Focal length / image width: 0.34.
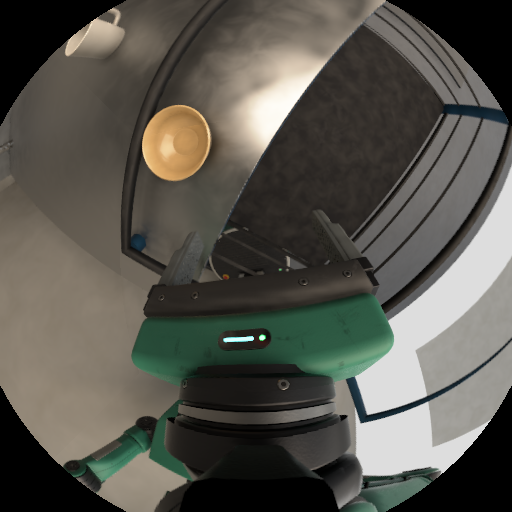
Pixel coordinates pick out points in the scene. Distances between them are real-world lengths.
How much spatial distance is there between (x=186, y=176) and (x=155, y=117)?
0.102 m

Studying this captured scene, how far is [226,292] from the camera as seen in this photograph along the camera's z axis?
2.97 inches

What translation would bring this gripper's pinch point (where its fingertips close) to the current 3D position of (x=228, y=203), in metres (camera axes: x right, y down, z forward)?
(-0.044, -0.059, 0.107)

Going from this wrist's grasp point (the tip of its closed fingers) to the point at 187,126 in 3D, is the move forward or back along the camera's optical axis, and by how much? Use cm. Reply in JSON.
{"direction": "forward", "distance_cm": 2.5}

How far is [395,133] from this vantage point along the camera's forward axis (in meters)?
0.311

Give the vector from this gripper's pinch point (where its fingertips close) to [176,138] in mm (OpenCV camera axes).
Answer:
(-119, -152, 37)

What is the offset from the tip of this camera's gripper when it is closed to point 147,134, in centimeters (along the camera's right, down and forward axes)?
(-15.1, -14.4, 0.3)

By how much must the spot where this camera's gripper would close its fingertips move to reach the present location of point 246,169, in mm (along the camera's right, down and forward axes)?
(-13, -102, 71)

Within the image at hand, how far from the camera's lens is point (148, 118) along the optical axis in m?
0.149

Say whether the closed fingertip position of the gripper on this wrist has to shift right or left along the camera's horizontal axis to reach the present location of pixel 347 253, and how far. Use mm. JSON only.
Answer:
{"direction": "right", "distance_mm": 58}

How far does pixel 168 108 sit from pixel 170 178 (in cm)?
10.1

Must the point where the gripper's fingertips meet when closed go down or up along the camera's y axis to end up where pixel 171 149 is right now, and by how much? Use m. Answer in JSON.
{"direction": "up", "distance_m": 0.138}

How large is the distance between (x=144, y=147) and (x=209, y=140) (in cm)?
10.3

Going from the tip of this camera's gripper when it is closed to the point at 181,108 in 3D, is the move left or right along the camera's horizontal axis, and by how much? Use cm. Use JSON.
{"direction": "left", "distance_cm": 9.2}

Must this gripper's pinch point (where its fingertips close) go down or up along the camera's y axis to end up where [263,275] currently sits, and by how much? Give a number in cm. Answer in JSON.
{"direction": "down", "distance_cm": 3.5}

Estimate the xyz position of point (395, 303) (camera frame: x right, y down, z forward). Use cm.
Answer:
(33.2, 11.3, 30.6)

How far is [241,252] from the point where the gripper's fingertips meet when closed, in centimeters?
98.5

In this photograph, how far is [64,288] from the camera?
0.642m

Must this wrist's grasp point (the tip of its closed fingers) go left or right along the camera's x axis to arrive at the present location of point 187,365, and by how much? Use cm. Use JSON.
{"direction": "left", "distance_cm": 2.3}

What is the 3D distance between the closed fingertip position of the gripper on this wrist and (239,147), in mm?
141
